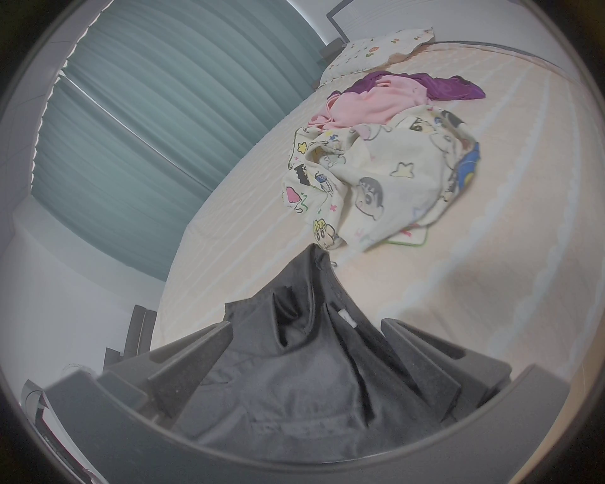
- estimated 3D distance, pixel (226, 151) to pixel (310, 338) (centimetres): 158.2
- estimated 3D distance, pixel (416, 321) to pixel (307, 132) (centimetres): 30.0
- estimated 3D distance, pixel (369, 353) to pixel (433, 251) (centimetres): 10.5
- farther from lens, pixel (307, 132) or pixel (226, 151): pixel (226, 151)
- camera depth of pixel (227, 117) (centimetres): 108.0
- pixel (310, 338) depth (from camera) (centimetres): 15.2
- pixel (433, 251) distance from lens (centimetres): 12.4
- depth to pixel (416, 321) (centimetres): 10.7
